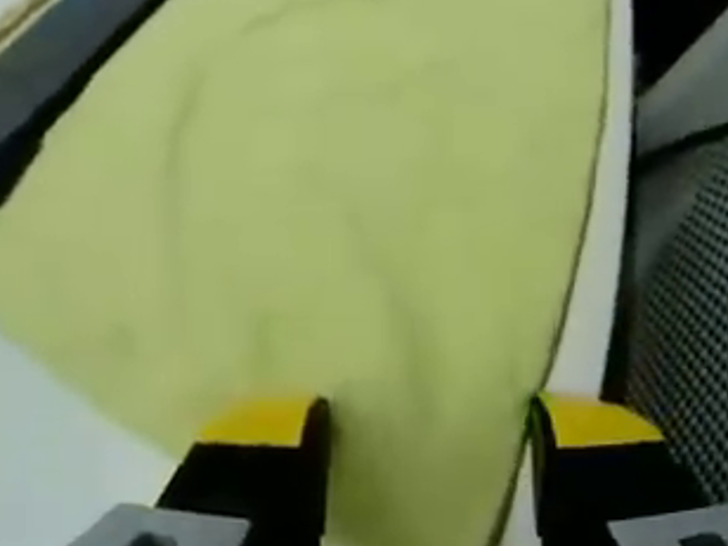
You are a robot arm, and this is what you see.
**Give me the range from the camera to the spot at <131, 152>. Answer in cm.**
About 18.7cm

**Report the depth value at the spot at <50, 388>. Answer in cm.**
About 14.4cm

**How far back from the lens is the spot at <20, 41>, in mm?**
About 251mm

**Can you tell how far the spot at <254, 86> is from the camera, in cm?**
About 19.5cm

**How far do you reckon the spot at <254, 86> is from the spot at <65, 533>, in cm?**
About 18.3cm

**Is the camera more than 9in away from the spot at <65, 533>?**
No

